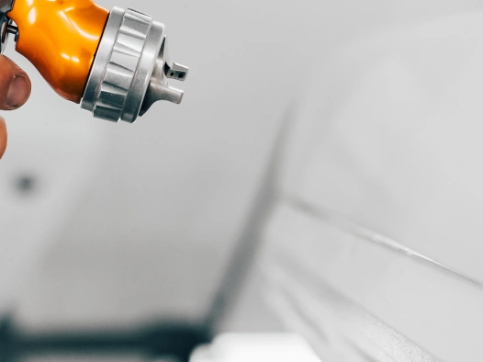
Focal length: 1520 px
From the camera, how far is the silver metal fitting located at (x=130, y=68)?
~51.5 cm

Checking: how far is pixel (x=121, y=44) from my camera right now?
~51.6 cm

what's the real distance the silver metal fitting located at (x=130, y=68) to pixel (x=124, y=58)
~0.4 cm

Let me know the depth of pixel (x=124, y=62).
~51.5 cm

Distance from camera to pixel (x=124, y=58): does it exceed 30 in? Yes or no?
no

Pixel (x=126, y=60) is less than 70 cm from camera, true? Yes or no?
yes

